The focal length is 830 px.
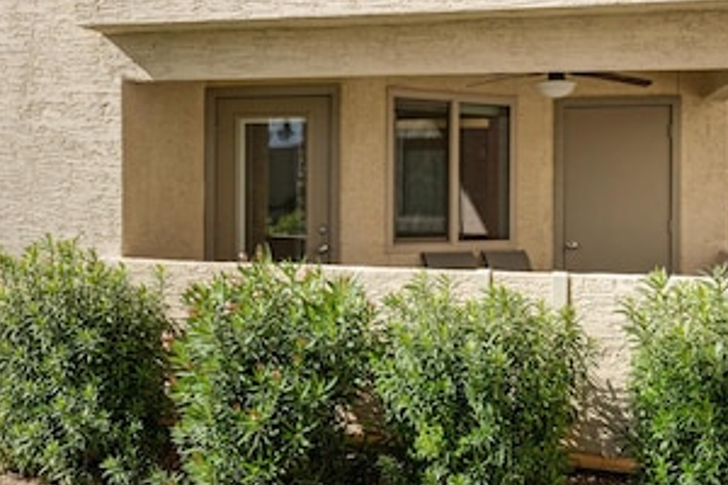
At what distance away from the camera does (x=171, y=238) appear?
30.9 feet

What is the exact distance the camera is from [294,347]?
260 inches

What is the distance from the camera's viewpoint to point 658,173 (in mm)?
11255

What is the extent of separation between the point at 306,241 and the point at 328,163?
996 mm

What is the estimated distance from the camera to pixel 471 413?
6.31 metres

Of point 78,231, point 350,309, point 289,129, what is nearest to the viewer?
point 350,309

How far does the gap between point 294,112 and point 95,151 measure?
8.60ft

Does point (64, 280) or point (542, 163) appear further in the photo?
point (542, 163)

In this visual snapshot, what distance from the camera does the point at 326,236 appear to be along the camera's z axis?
1015 cm

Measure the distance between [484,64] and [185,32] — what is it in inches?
118

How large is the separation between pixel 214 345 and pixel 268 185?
13.1 feet

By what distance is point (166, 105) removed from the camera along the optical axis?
925cm

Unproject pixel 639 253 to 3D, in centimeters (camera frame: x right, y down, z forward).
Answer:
(366, 13, 1129)

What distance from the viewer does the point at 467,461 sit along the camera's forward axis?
20.7ft

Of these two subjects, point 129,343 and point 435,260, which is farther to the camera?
point 435,260

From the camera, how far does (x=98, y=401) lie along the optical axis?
709 cm

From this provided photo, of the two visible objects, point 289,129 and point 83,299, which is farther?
point 289,129

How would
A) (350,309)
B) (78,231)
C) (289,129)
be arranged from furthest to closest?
(289,129)
(78,231)
(350,309)

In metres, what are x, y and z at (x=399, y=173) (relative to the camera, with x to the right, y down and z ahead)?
(0.43, -0.88, 10.47)

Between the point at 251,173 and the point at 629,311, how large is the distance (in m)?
5.16

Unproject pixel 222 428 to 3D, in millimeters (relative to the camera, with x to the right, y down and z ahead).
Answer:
(-1121, 1449, 6581)

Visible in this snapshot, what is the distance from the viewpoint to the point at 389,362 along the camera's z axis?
21.6 feet

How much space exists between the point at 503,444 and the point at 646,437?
3.64 feet
